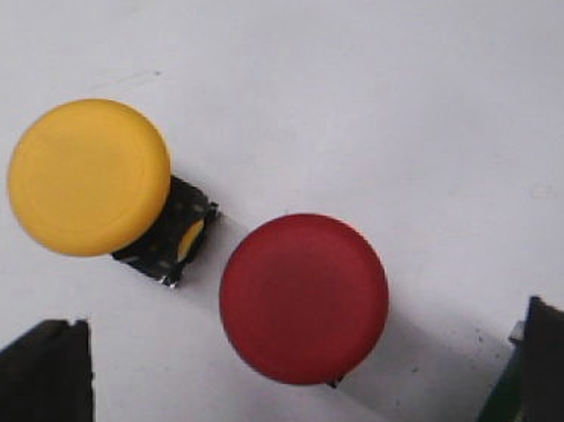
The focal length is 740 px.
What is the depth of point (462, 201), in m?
0.247
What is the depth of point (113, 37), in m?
0.266
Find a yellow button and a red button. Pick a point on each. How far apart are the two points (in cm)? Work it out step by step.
Yellow button: at (91, 164), depth ≈ 17.7 cm
Red button: at (304, 283), depth ≈ 16.9 cm
Gap in the image plane ≈ 5.7 cm
Depth gap = 17.7 − 16.9 = 0.8 cm
Total distance = √(gap in the image plane² + depth gap²) = √(5.7² + 0.8²) = 5.8 cm
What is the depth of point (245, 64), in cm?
26.1
